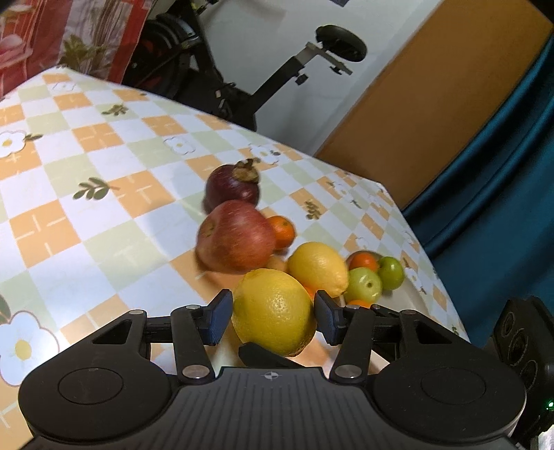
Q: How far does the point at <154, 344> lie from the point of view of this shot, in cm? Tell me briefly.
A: 15.4 cm, roughly.
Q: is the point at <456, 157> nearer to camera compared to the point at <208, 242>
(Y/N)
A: N
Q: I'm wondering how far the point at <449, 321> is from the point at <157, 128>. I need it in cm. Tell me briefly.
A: That's roughly 61.4 cm.
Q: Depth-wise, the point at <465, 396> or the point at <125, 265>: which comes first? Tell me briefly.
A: That's the point at <465, 396>.
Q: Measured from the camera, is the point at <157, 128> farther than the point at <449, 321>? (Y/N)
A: N
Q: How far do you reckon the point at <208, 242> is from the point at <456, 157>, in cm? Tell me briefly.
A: Close to 72.3 cm.
